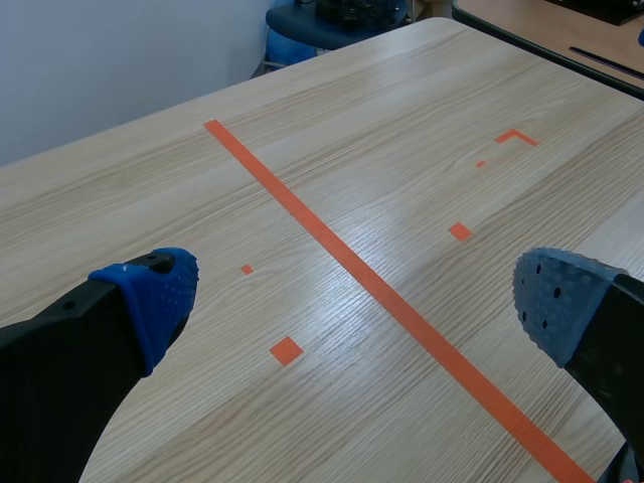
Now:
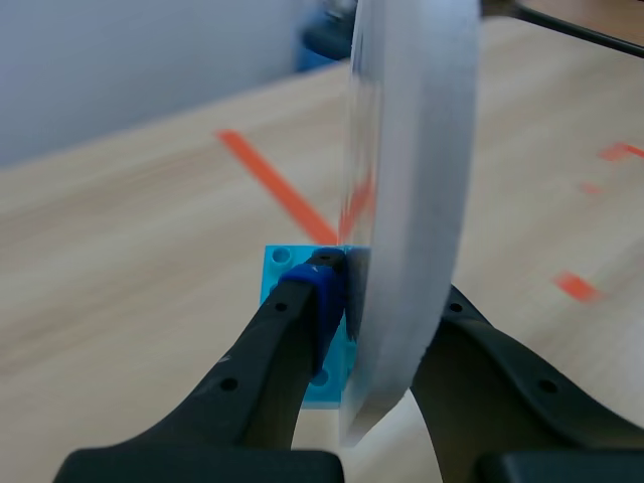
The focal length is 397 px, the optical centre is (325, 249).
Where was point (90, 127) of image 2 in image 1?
[73, 113]
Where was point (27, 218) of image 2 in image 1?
[67, 195]
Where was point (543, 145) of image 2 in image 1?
[454, 131]
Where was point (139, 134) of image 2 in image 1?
[142, 127]
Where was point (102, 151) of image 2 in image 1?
[114, 141]
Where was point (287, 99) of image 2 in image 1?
[259, 95]
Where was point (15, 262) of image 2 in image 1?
[66, 226]
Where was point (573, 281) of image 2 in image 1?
[458, 226]
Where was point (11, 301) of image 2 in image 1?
[71, 252]
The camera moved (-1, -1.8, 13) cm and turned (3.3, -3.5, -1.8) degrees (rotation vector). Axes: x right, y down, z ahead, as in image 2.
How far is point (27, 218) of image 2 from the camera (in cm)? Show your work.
In image 1: (67, 195)
Lens distortion: small
With the camera's turn undone = (67, 195) rotated by (-3.3, 3.5, 1.8) degrees = (103, 212)
Disparity in x = 103 - 27 = 76 px
Pixels from centre = 103 - 325 = -222 px
Depth = (focal length × move right - pixels from centre × move ahead) / disparity = (397 × (-1) - (-222) × 13) / 76 = (-397 - (-2886)) / 76 = 2489 / 76 = 32.8 cm
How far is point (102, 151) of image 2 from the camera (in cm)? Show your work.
In image 1: (114, 141)
Lens distortion: small
With the camera's turn undone = (114, 141) rotated by (-3.3, 3.5, 1.8) degrees = (150, 162)
Disparity in x = 150 - 102 = 48 px
Pixels from centre = 150 - 325 = -175 px
Depth = (focal length × move right - pixels from centre × move ahead) / disparity = (397 × (-1) - (-175) × 13) / 48 = (-397 - (-2275)) / 48 = 1878 / 48 = 39.1 cm
